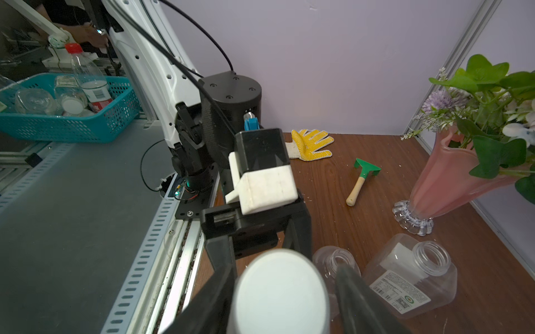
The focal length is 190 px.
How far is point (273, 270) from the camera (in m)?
0.08
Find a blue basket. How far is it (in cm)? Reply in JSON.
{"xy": [99, 128], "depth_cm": 57.9}
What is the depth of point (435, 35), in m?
0.55
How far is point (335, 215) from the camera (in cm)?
47.8
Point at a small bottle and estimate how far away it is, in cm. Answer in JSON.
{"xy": [411, 273], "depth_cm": 26.4}
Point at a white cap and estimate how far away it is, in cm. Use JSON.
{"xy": [281, 299], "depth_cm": 7.1}
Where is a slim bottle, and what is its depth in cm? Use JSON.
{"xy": [92, 81], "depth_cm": 59.6}
